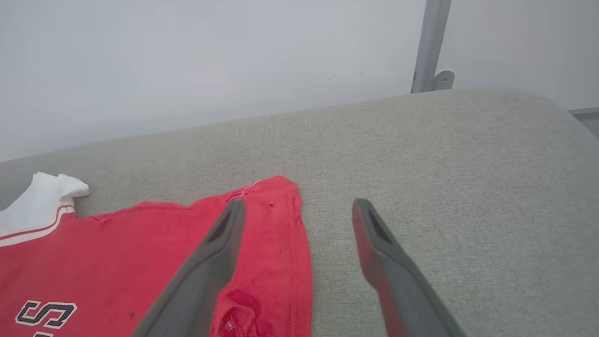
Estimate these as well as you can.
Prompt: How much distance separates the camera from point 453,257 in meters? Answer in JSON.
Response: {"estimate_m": 0.232}

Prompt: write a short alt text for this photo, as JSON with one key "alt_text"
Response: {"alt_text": "Red fabric with white trim and dark lettering lying on a grey surface, seen past two gripper fingers"}

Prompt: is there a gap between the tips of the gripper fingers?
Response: Yes, the fingertips are apart.

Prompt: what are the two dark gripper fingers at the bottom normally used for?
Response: They're used to grasp and hold objects.

